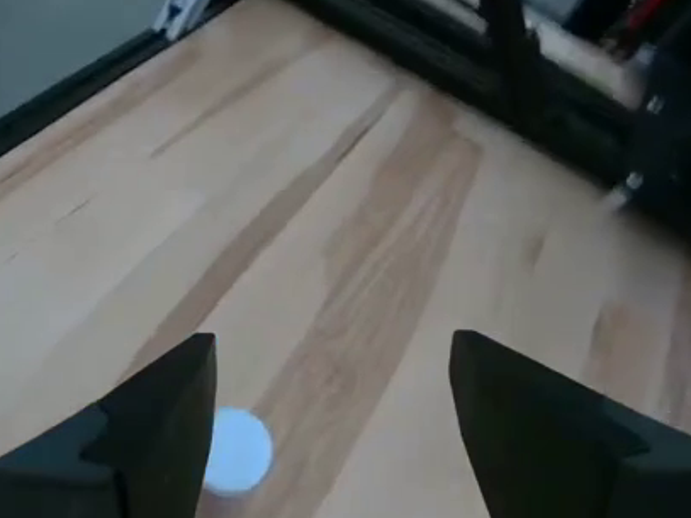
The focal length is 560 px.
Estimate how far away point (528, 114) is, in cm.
40.1
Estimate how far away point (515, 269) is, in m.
0.335
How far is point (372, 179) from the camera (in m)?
0.352
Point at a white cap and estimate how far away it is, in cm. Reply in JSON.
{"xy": [243, 449], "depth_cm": 17.5}
